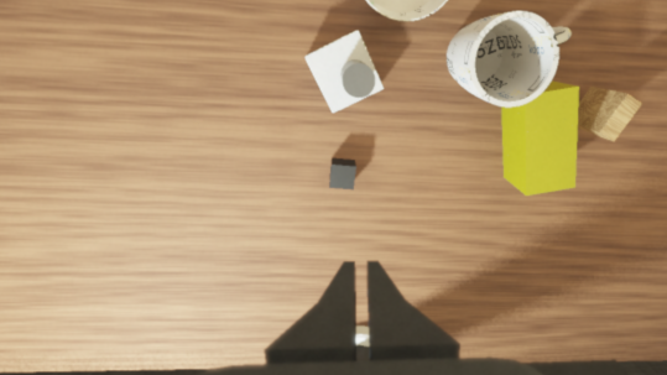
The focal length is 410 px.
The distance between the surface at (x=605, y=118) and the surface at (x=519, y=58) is 4 inches.
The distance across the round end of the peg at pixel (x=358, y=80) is 1 inch.
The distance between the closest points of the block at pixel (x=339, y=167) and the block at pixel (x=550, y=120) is 7 inches.
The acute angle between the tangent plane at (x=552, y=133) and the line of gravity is 90°.
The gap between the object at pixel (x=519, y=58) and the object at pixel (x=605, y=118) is 4 inches.
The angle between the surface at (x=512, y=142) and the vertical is 0°.
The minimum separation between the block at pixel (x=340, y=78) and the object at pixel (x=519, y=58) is 3 inches.
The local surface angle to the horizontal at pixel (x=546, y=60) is 89°.
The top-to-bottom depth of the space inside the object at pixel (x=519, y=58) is 4 inches.
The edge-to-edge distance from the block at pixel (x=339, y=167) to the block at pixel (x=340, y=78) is 2 inches.
